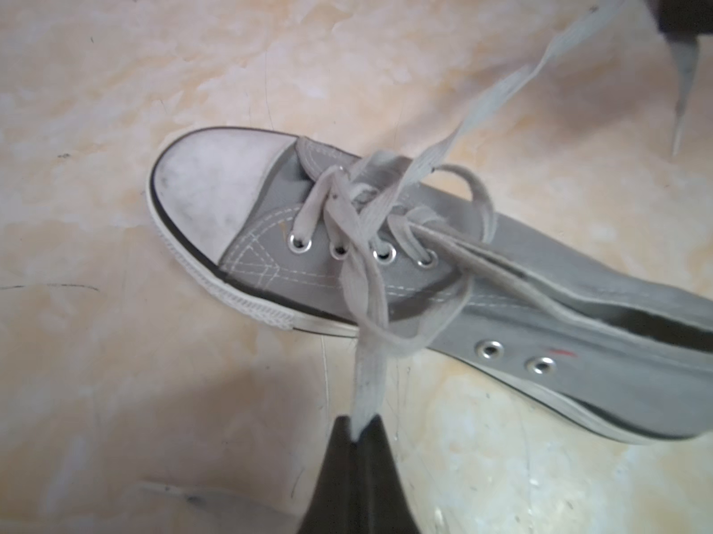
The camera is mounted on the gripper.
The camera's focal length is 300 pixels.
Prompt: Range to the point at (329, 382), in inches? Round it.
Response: 5

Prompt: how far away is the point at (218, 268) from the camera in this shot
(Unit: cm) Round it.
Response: 12

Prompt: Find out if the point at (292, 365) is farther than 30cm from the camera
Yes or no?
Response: No.

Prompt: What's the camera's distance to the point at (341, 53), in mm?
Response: 217

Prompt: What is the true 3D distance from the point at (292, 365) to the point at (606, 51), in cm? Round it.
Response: 33

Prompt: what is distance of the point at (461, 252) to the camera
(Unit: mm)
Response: 95

